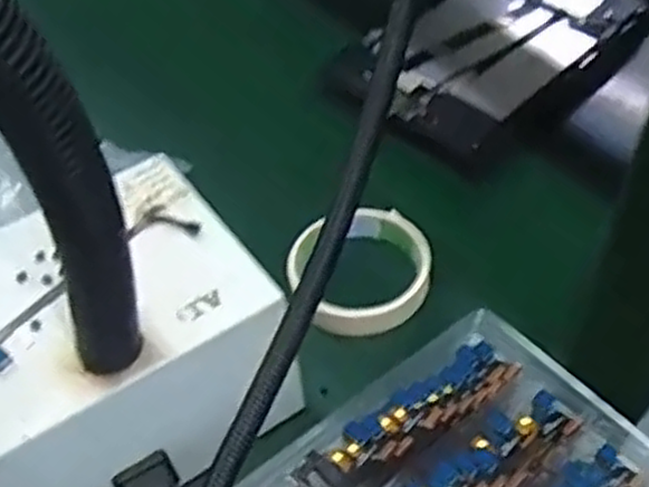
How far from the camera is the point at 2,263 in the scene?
0.414 meters

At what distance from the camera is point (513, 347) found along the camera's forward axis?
1.363ft

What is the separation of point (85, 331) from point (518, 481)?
0.680ft

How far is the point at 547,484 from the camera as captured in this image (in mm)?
366

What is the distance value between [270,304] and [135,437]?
0.092m

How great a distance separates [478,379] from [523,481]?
0.059m

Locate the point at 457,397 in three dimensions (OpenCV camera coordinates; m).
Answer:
(0.066, 0.077, 0.396)

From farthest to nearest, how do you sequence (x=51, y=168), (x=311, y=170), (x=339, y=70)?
(x=311, y=170), (x=339, y=70), (x=51, y=168)

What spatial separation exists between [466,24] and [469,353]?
358 mm

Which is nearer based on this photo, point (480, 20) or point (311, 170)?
point (480, 20)

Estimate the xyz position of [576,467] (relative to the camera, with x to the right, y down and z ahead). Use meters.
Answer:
(0.121, 0.107, 0.372)

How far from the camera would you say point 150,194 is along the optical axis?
0.438 m

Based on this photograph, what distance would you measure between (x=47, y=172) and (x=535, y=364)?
9.80 inches

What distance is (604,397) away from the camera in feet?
1.320

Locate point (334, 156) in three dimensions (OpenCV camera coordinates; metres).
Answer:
(0.010, -0.075, 0.735)

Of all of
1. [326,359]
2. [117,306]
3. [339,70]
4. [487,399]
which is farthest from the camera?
[339,70]

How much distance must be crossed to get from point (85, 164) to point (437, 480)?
0.664 feet

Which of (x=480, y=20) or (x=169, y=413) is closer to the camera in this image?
(x=169, y=413)

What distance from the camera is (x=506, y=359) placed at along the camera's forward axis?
411 millimetres

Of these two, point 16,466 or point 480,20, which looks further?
point 480,20

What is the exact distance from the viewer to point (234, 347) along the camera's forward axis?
393mm

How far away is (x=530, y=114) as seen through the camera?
605 millimetres

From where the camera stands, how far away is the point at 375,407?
392 mm
